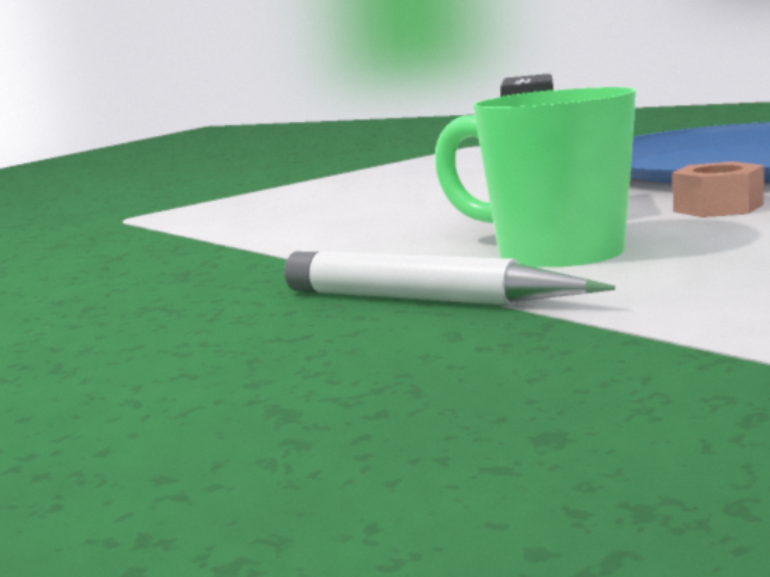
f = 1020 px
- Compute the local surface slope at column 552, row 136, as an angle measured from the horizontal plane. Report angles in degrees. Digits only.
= 85
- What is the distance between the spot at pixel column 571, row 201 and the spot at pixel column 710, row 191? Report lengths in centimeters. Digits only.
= 11.1
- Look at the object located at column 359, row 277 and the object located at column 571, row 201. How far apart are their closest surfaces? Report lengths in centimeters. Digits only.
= 4.5
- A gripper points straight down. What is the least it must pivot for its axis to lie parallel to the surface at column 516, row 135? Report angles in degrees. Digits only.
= 5
